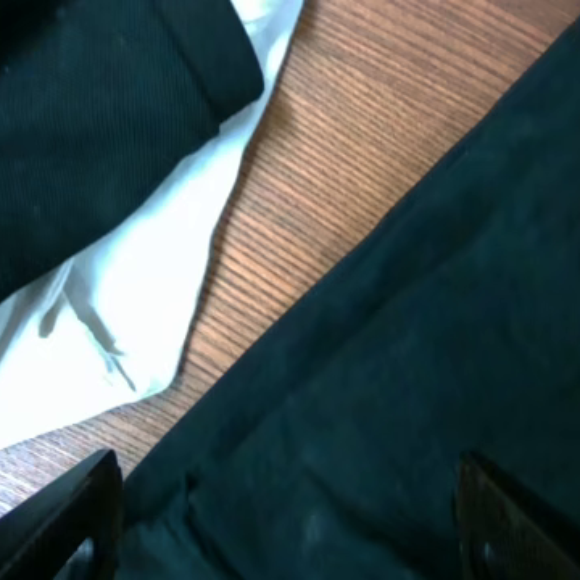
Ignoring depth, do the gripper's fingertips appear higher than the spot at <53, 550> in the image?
Yes
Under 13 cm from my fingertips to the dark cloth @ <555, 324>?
Yes
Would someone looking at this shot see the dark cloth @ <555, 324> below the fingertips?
No
